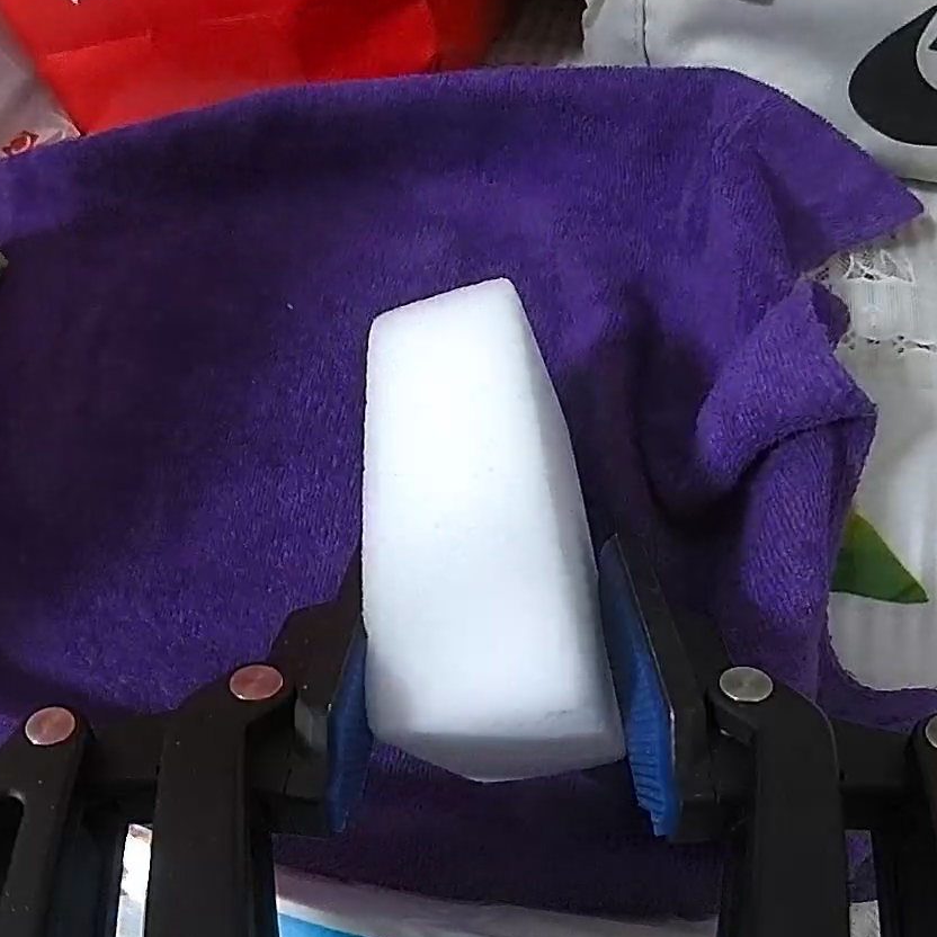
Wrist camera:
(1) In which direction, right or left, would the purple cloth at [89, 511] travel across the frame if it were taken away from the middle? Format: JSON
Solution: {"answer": "left"}
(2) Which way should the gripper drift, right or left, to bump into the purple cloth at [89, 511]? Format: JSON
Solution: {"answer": "left"}
